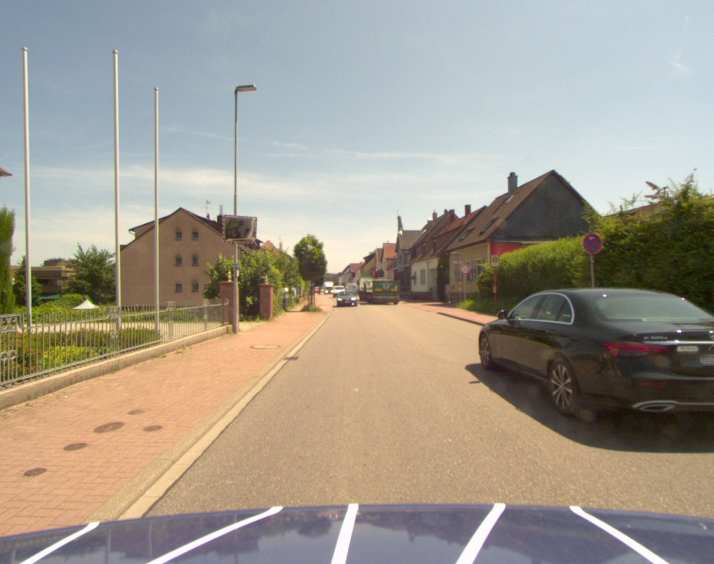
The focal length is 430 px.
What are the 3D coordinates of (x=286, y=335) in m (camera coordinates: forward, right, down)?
(15.24, -2.49, 1.88)

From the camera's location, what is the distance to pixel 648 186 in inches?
455

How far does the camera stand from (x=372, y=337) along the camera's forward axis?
47.4 feet

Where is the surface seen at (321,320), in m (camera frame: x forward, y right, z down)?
(21.81, -1.80, 1.96)

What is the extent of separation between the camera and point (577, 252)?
16.0 m

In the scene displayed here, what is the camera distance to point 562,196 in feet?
101

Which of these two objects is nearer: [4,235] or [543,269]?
[4,235]

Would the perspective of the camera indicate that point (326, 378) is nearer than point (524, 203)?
Yes

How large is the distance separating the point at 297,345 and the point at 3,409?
7.78 meters

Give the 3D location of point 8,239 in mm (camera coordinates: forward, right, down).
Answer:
(7539, -6075, -731)

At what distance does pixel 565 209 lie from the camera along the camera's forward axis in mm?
30655

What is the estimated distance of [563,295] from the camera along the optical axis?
16.1 meters

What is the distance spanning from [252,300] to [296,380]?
13.2 metres

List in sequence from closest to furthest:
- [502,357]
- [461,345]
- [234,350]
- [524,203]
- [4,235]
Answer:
[502,357], [4,235], [234,350], [461,345], [524,203]

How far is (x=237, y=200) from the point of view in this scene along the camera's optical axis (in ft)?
47.2

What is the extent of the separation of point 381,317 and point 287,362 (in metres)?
13.6

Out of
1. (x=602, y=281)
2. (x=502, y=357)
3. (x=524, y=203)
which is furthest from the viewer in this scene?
(x=524, y=203)

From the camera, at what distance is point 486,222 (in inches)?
1406

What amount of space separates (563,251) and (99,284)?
67479mm

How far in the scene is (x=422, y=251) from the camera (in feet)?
173

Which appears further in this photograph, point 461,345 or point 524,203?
point 524,203

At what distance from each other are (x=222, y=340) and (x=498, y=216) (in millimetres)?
25939

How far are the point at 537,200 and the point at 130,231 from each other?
4082 cm
